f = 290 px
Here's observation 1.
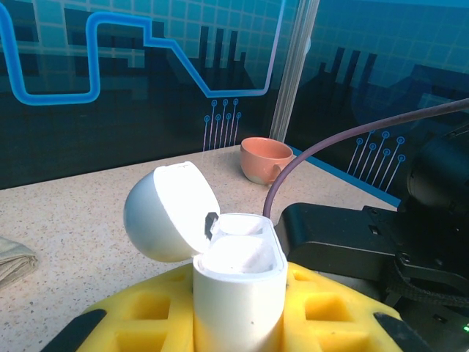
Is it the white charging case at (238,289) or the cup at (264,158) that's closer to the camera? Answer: The white charging case
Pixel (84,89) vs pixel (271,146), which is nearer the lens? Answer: Pixel (84,89)
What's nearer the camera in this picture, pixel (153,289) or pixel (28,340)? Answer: Pixel (153,289)
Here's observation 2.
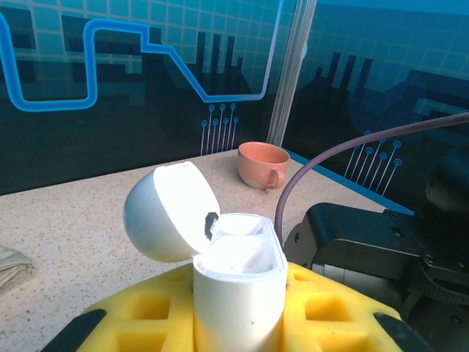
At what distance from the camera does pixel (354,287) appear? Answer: 14.5 cm
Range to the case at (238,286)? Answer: 5.4 cm
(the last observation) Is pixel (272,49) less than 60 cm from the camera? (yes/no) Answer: No
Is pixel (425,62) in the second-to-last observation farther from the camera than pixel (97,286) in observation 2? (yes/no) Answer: Yes
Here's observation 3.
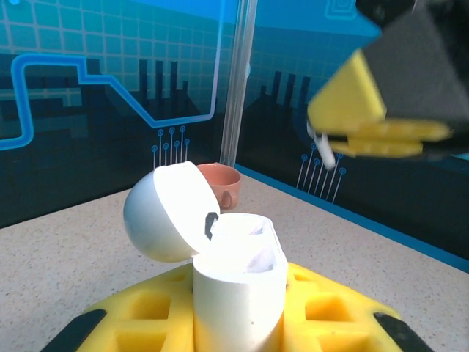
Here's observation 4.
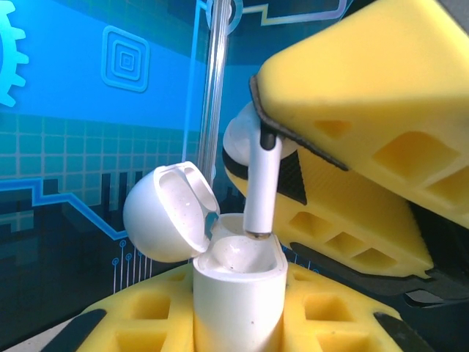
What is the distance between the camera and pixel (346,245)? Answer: 8.3 cm
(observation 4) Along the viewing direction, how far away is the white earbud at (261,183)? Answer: 5.6 cm
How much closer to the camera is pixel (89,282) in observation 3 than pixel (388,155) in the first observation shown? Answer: 27.9 cm
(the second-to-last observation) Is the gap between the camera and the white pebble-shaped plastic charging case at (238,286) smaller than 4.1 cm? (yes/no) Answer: No
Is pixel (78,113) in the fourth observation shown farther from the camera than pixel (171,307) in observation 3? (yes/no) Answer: Yes
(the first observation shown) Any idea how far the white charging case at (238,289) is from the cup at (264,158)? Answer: 53.4 cm
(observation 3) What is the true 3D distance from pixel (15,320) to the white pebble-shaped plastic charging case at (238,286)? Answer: 43.4 cm
